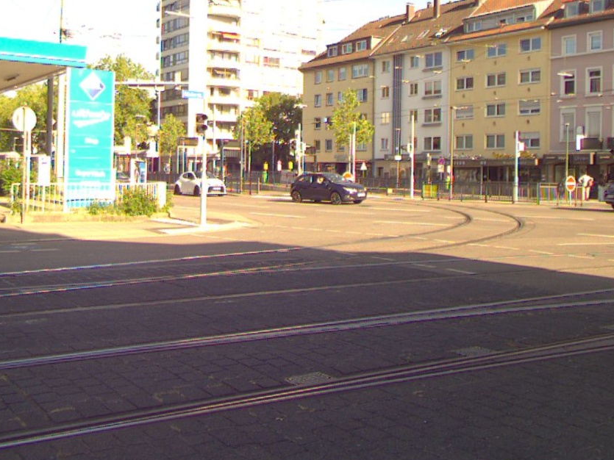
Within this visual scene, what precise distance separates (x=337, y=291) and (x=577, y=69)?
204 feet

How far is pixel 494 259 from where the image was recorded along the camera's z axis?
11.7 metres

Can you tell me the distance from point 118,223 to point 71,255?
6.50 metres

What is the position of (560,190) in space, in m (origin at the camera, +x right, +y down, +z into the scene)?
(11.43, -1.84, 35.58)

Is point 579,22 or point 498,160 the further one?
point 498,160

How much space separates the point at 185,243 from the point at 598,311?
7.15m

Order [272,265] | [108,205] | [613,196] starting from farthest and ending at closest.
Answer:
[613,196] > [108,205] > [272,265]

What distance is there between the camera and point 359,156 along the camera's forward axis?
80.2 meters

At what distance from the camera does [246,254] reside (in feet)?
36.4

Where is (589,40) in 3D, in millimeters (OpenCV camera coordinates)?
(23222, -15415, 64113)

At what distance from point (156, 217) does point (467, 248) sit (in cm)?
865

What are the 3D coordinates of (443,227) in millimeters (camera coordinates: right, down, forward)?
(3044, -90, 17475)

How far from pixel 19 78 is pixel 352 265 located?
22.0m

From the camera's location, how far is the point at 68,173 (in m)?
18.8

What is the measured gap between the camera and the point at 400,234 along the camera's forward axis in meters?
15.3

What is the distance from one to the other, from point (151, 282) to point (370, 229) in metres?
8.79

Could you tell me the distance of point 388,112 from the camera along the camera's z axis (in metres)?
80.7

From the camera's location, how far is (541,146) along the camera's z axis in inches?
2654

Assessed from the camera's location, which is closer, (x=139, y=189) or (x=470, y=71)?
(x=139, y=189)

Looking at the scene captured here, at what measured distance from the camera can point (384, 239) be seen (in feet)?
46.1

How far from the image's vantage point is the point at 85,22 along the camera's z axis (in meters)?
28.8

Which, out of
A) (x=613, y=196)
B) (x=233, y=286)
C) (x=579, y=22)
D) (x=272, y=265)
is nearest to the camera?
(x=233, y=286)

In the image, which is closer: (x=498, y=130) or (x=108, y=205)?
(x=108, y=205)
